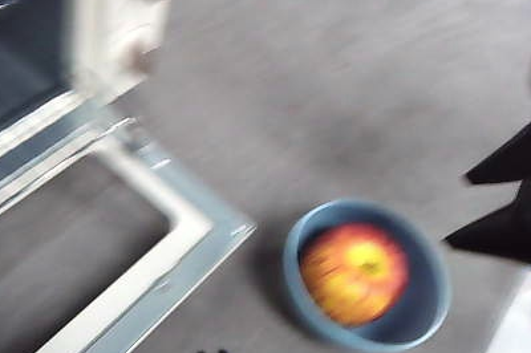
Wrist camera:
### What's the actual width across the blue bowl at pixel x=410, y=321?
Options: 55cm | 26cm | 13cm | 6cm
13cm

